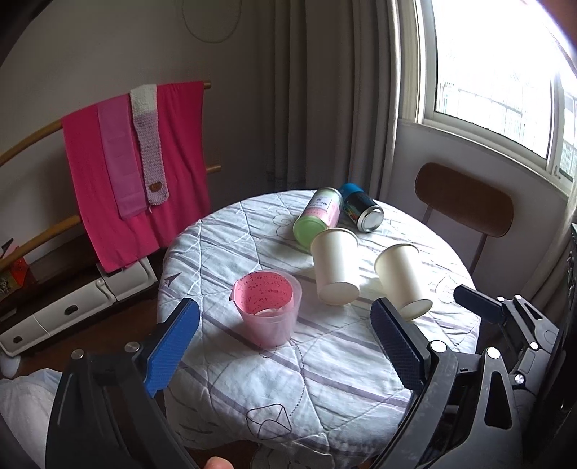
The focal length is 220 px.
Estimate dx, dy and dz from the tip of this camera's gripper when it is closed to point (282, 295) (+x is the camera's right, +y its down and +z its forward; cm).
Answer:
(-0.1, 3.0, 11.5)

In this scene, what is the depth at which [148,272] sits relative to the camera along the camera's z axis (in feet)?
3.452

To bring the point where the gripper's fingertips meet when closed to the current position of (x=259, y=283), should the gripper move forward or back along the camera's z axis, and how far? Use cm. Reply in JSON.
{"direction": "forward", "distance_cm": 11.8}

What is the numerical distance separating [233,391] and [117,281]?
1.119 m

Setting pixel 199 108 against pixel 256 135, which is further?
pixel 256 135

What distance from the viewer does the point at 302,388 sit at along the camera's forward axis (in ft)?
0.613

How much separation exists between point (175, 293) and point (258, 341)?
14.7 centimetres

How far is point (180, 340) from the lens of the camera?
8.8cm

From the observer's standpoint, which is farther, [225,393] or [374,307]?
[225,393]

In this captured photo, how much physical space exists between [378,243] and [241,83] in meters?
1.384

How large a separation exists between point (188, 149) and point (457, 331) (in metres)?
1.153

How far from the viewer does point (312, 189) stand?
126.3 cm

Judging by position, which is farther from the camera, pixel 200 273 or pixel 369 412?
pixel 200 273

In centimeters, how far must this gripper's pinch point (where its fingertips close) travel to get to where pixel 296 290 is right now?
9.8

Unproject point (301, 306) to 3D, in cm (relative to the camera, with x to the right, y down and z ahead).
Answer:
(2.4, 8.9, 28.2)

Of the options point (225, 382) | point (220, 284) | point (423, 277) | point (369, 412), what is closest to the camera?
point (369, 412)

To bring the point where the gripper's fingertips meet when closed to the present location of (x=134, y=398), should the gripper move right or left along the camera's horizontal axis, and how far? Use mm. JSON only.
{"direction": "left", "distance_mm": 46}

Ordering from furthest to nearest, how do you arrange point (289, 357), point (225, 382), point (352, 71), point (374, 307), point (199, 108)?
point (199, 108) > point (352, 71) > point (289, 357) > point (225, 382) > point (374, 307)

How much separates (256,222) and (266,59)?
1.269 meters

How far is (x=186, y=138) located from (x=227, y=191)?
58.2 cm

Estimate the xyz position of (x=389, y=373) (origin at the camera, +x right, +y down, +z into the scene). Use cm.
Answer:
(11.6, 14.9, 19.1)

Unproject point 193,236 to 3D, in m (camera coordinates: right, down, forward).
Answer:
(-0.177, -0.003, 0.413)

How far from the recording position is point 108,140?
0.672 metres

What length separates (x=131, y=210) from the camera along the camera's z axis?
0.857 m

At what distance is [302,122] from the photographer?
1119 mm

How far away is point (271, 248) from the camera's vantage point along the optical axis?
1.265 ft

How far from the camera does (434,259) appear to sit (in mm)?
349
